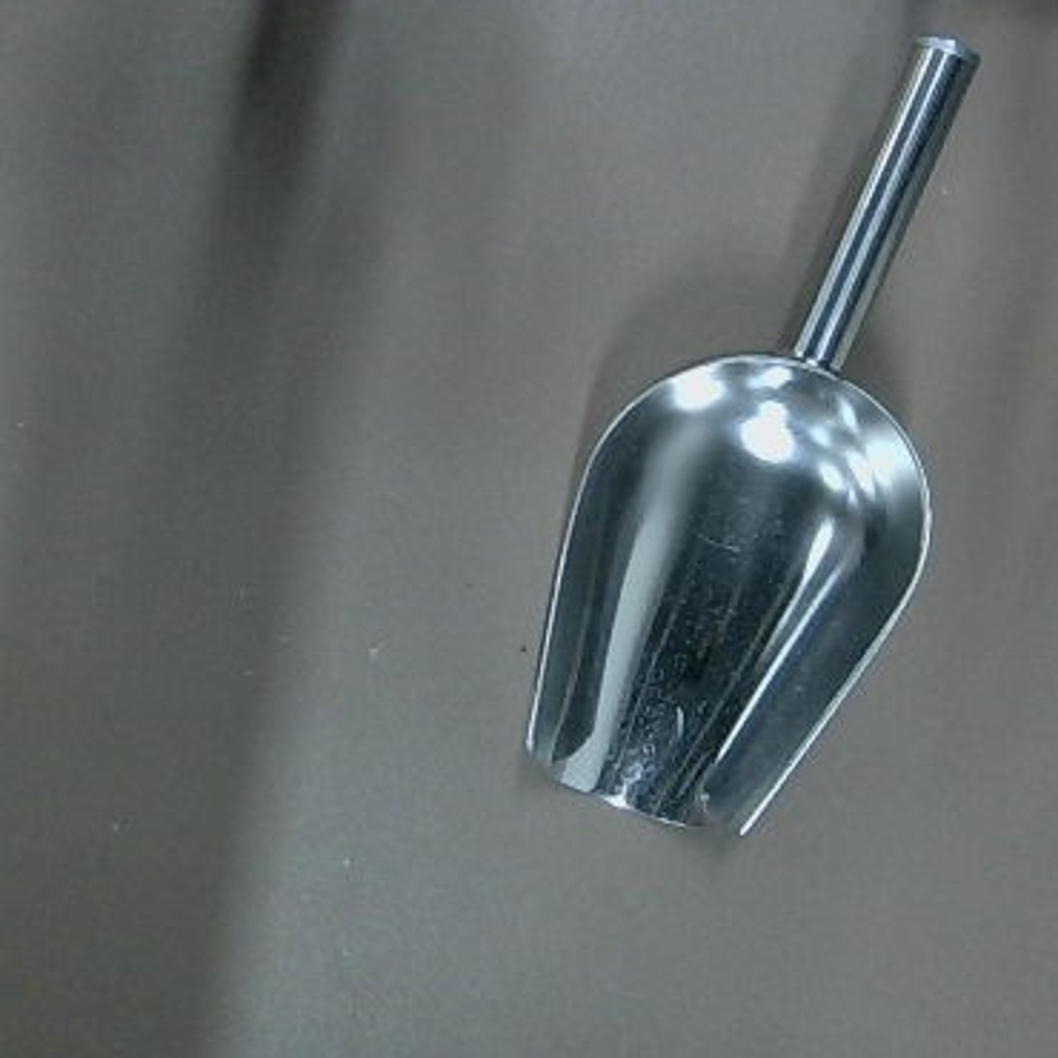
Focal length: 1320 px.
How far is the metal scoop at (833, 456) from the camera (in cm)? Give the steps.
Actual size ≈ 7.6 cm
Opposite edges: (689, 370), (927, 512)
Size in the image = √((927 − 689)² + (512 − 370)²) = 277 px
Distance from the camera = focal length × actual size / size in the image = 1320 × 7.6 / 277 = 36.2 cm
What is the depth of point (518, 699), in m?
0.402
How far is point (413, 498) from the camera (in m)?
0.401
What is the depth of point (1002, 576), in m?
0.408
